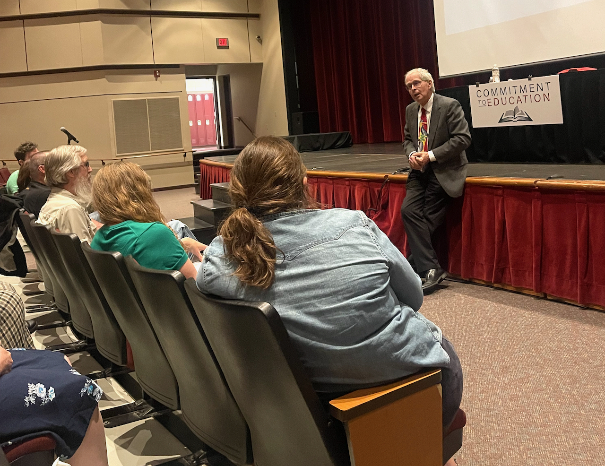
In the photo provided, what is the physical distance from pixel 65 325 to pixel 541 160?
3717 mm

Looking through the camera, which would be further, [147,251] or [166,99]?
[166,99]

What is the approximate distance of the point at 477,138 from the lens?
519cm

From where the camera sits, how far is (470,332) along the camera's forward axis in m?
2.89

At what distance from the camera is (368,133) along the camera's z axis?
10344mm

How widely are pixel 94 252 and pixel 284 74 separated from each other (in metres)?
9.18

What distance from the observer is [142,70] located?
1005 centimetres

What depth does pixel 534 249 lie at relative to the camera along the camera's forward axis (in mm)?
3256

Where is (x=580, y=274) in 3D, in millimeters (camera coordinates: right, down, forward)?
(1431, 215, 3020)

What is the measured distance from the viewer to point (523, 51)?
5305mm

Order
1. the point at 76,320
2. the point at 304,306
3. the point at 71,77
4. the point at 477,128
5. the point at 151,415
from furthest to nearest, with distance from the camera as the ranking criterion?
the point at 71,77 > the point at 477,128 > the point at 76,320 > the point at 151,415 > the point at 304,306

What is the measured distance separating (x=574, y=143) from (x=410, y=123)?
1512 millimetres

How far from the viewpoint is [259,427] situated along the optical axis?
1306 millimetres

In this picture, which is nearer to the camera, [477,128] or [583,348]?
[583,348]

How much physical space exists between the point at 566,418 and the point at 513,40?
14.0 ft

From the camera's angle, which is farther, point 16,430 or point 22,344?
point 22,344

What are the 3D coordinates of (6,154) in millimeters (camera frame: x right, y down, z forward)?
(-5025, -1330, 9977)

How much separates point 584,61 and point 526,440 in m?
4.08

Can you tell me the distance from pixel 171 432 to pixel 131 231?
2.45 feet

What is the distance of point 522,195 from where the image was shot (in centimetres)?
332

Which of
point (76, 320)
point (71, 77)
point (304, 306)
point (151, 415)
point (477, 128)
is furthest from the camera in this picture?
point (71, 77)

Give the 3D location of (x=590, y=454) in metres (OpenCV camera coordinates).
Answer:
(0.87, 0.67, 1.78)

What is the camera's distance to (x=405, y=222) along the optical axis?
3.66 m
